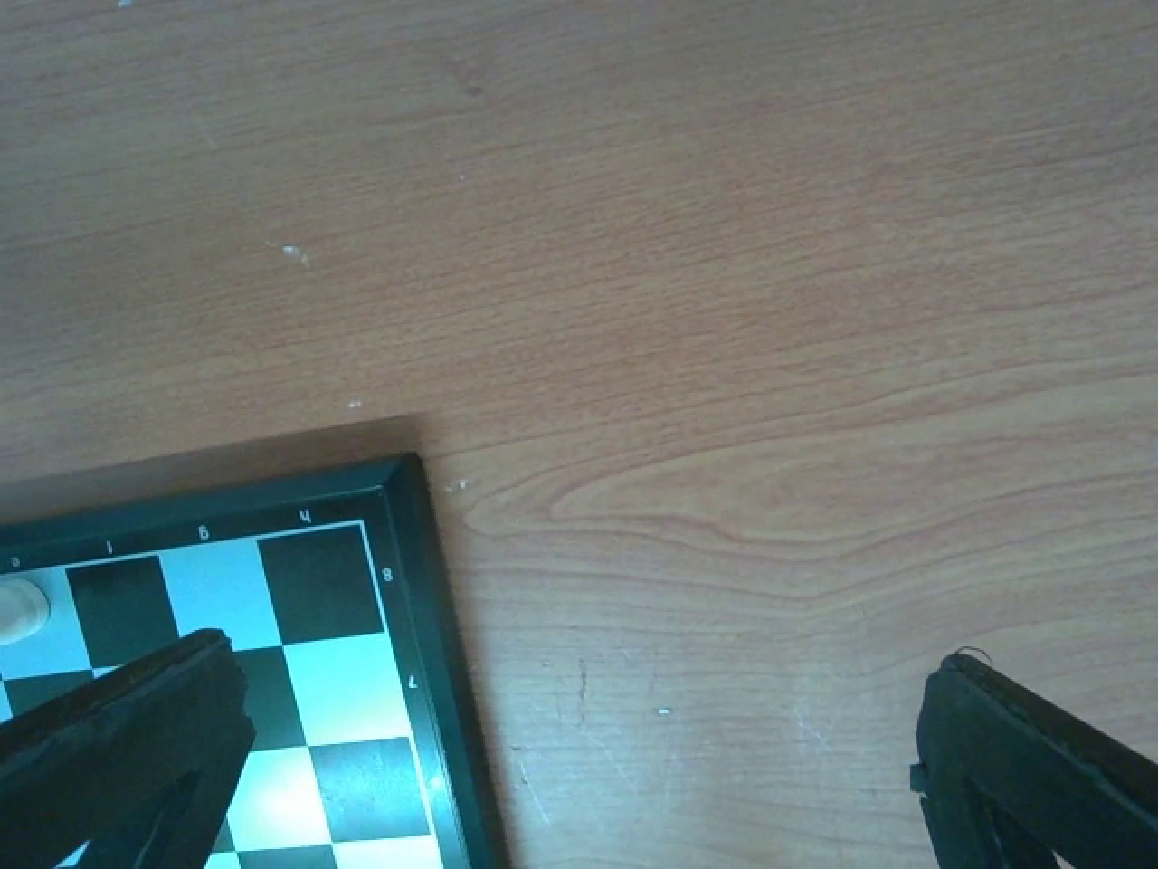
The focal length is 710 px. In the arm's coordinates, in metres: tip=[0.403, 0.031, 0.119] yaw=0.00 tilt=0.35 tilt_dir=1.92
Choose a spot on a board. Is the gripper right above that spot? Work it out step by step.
Board: pixel (319, 571)
Spot straight below the gripper: (637, 508)
Error right in the image ~ -0.088 m
Error up in the image ~ -0.017 m
Image right, in the arm's axes = (cos(yaw), sin(yaw)) = (cos(0.00), sin(0.00)) = (1.000, 0.000)
Image up, in the arm's axes = (-sin(yaw), cos(yaw)) = (0.000, 1.000)
Move = error right * image right + error up * image up = -0.088 * (1.000, 0.000) + (-0.017) * (0.000, 1.000) = (-0.088, -0.017) m
Goal = tip + move = (0.403, 0.031) + (-0.088, -0.017) = (0.315, 0.014) m
Length of the move = sqrt((-0.088)**2 + (-0.017)**2) = 0.090 m
Lined up (within 0.02 m)? 0.090 >= 0.02, so no
